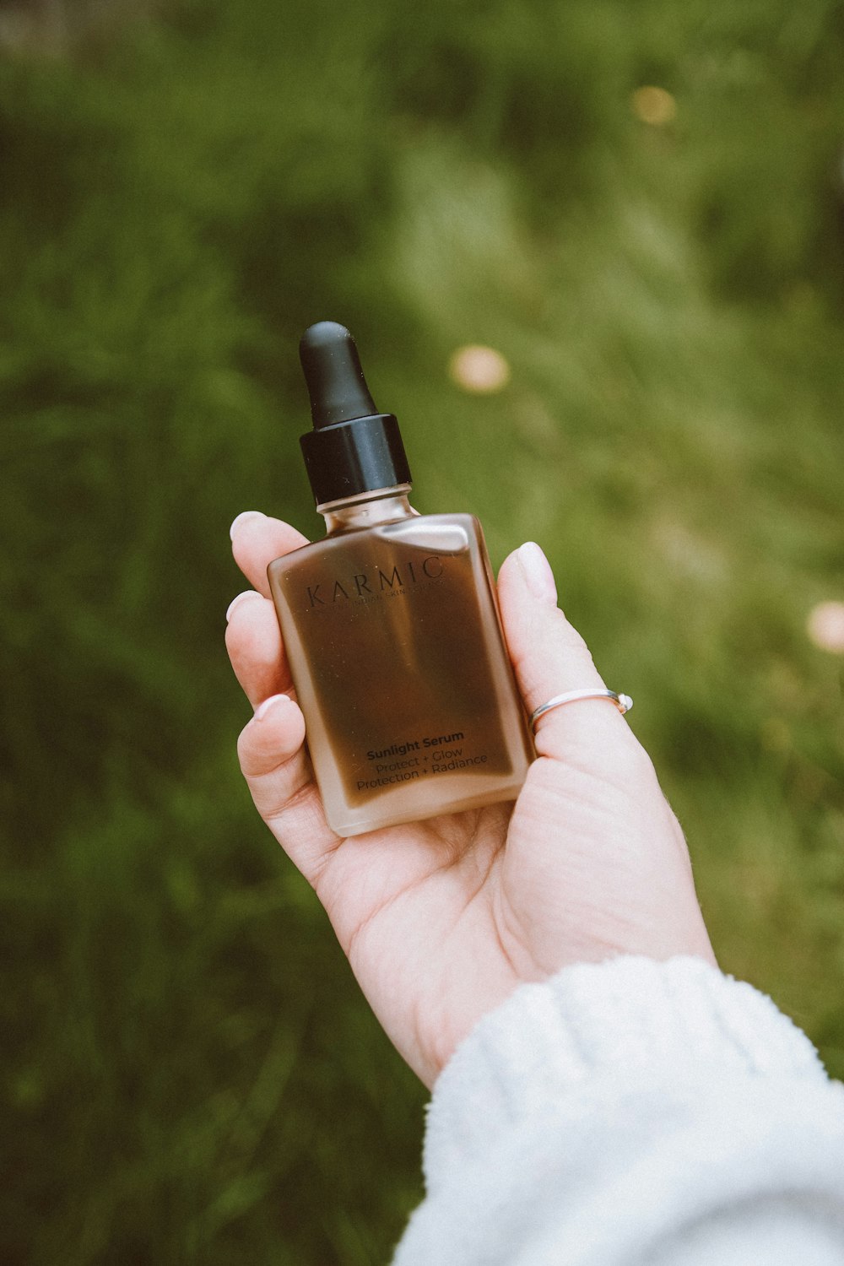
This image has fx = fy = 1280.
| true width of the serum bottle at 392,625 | 4.4 centimetres |
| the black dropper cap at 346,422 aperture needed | 1.9 centimetres |
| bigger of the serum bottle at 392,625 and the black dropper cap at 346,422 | the serum bottle |
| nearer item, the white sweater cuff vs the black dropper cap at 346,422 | the white sweater cuff |
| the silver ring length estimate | 2.1 centimetres |
